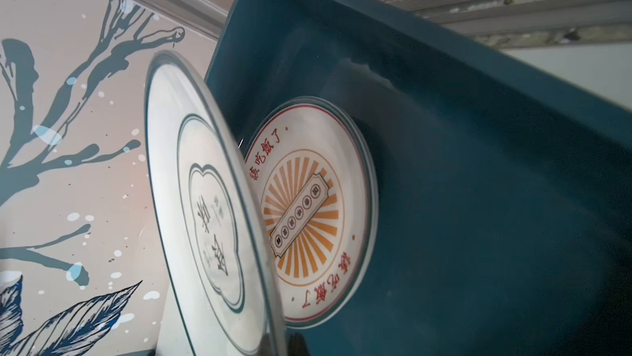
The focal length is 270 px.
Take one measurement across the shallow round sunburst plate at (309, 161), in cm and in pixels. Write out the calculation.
True size ~ 15.8 cm
Opposite edges: (291, 100), (345, 303)
Apparent size = sqrt((345 - 291)**2 + (303 - 100)**2) = 210 px
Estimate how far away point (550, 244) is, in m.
0.129
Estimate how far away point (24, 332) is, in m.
0.416
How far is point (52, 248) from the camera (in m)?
0.407
